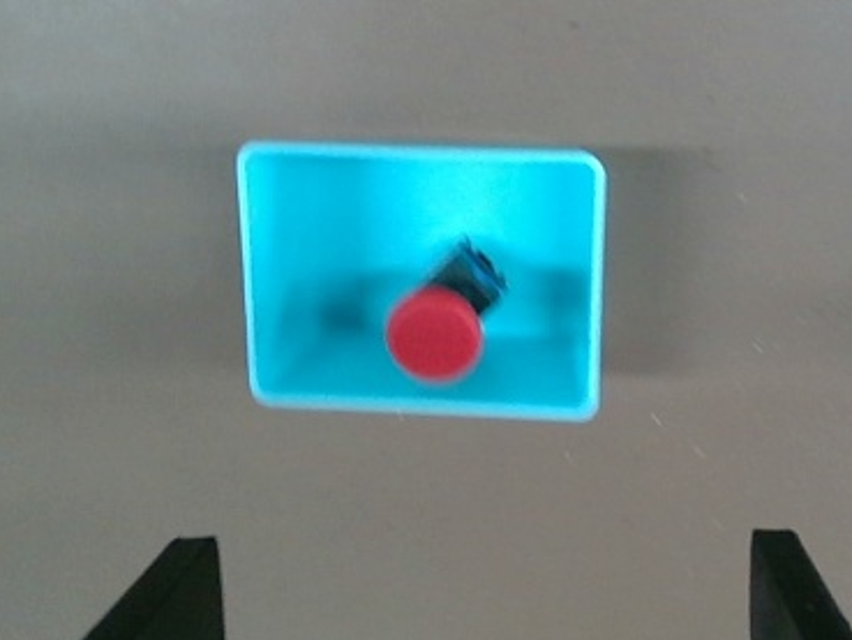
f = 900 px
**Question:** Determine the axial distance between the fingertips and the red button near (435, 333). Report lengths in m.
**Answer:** 0.185 metres

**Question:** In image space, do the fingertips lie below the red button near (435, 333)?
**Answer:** yes

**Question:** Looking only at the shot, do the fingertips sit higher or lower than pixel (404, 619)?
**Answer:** higher

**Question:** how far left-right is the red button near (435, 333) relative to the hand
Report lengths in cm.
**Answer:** left: 3.4 centimetres

